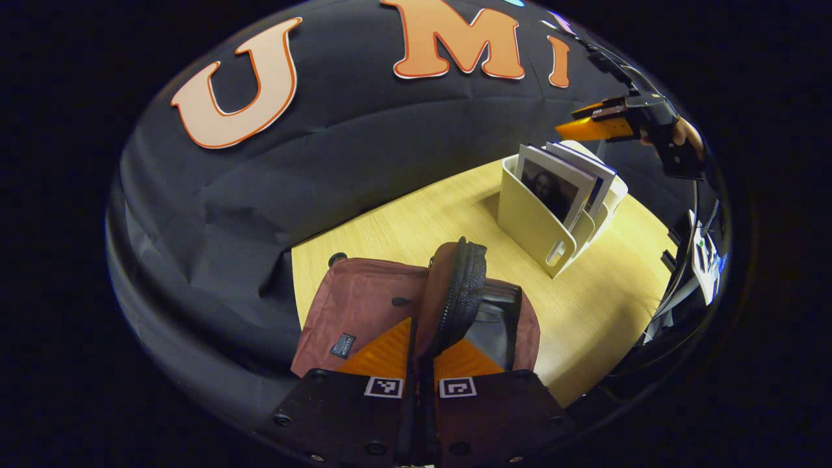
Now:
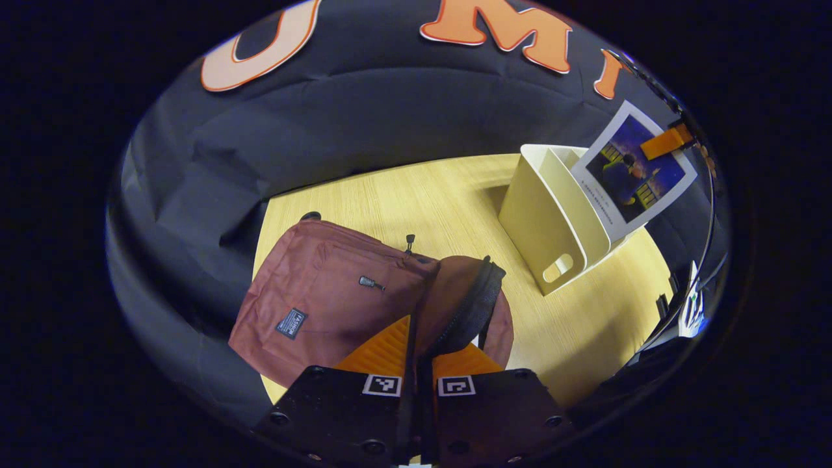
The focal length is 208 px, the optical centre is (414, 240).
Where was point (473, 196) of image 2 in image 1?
[471, 209]
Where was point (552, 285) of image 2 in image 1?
[556, 267]
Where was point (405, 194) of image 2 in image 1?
[413, 220]
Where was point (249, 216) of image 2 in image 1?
[277, 267]
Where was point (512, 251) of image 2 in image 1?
[516, 249]
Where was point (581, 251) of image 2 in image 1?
[567, 233]
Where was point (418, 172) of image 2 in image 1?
[419, 198]
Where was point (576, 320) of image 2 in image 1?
[588, 292]
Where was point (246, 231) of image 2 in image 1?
[277, 280]
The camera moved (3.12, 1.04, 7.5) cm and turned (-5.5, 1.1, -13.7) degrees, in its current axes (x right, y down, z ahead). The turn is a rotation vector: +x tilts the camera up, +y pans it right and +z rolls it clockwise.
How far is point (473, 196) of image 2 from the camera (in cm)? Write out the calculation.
Same point in image 1: (471, 209)
Lens distortion: small
Without the rotation = (471, 209) rotated by (5.5, -1.1, 13.7) degrees = (476, 203)
Disparity in y = 203 − 196 = 7 px, too small to triangulate
Depth ≈ 49.5 cm
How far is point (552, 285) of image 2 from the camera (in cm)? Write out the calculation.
Same point in image 1: (556, 267)
Lens distortion: too large to triangulate
Depth ≈ 30.5 cm
